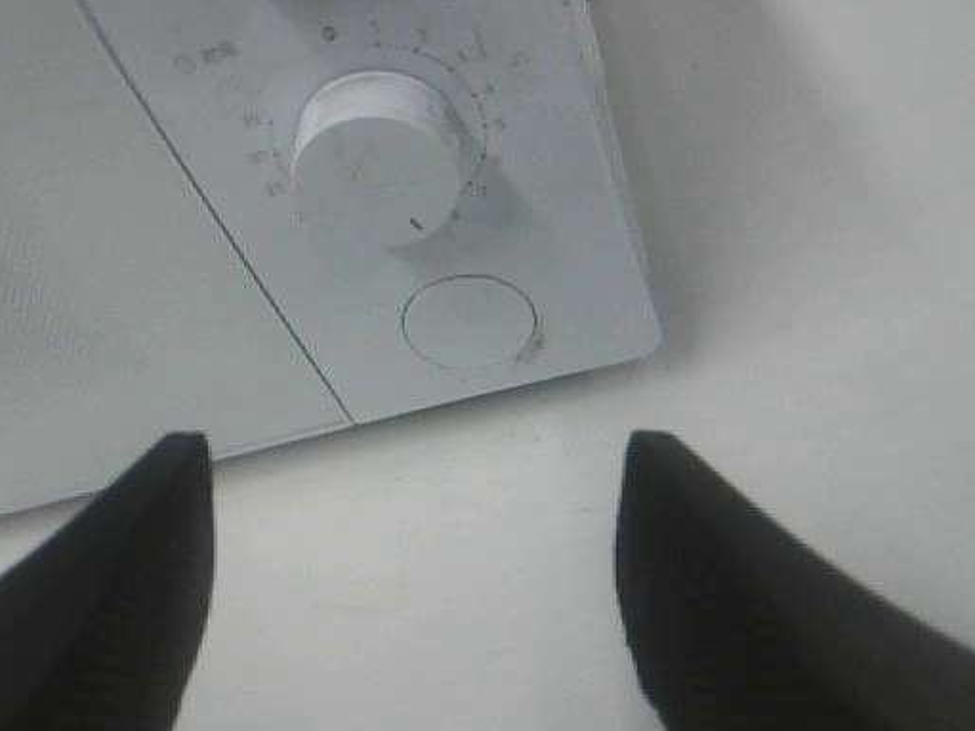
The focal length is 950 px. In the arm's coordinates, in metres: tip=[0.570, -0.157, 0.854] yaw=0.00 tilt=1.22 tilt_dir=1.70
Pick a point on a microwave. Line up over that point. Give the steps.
Microwave: at (205, 130)
Spot straight below the gripper: below the picture
Gap right in the picture ≈ -0.051 m
Gap up in the picture ≈ 0.115 m
Picture right, in the arm's axes = (cos(yaw), sin(yaw)) = (cos(0.00), sin(0.00)) = (1.000, 0.000)
Picture up, in the arm's axes = (-sin(yaw), cos(yaw)) = (0.000, 1.000)
Move = gap right · picture right + gap up · picture up = -0.051 · (1.000, 0.000) + 0.115 · (0.000, 1.000) = (-0.051, 0.115) m
New position = tip + move = (0.570, -0.157) + (-0.051, 0.115) = (0.519, -0.042) m
Length of the move = √((-0.051)² + 0.115²) = 0.126 m
Lined up before the move (within 0.02 m)? 0.126 ≥ 0.02, so no
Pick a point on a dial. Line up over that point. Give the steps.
Dial: at (378, 178)
Spot straight below the gripper: below the picture
Gap right in the picture ≈ -0.012 m
Gap up in the picture ≈ 0.094 m
Picture right, in the arm's axes = (cos(yaw), sin(yaw)) = (cos(0.00), sin(0.00)) = (1.000, 0.000)
Picture up, in the arm's axes = (-sin(yaw), cos(yaw)) = (0.000, 1.000)
Move = gap right · picture right + gap up · picture up = -0.012 · (1.000, 0.000) + 0.094 · (0.000, 1.000) = (-0.012, 0.094) m
New position = tip + move = (0.570, -0.157) + (-0.012, 0.094) = (0.558, -0.063) m
Length of the move = √((-0.012)² + 0.094²) = 0.095 m
Lined up before the move (within 0.02 m)? 0.095 ≥ 0.02, so no
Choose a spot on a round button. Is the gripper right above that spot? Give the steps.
Round button: at (468, 321)
Spot straight below the gripper: below the picture
Gap right in the picture ≈ -0.009 m
Gap up in the picture ≈ 0.107 m
Picture right, in the arm's axes = (cos(yaw), sin(yaw)) = (cos(0.00), sin(0.00)) = (1.000, 0.000)
Picture up, in the arm's axes = (-sin(yaw), cos(yaw)) = (0.000, 1.000)
Move = gap right · picture right + gap up · picture up = -0.009 · (1.000, 0.000) + 0.107 · (0.000, 1.000) = (-0.009, 0.107) m
New position = tip + move = (0.570, -0.157) + (-0.009, 0.107) = (0.561, -0.050) m
Length of the move = √((-0.009)² + 0.107²) = 0.107 m
Lined up (within 0.02 m)? 0.107 ≥ 0.02, so no
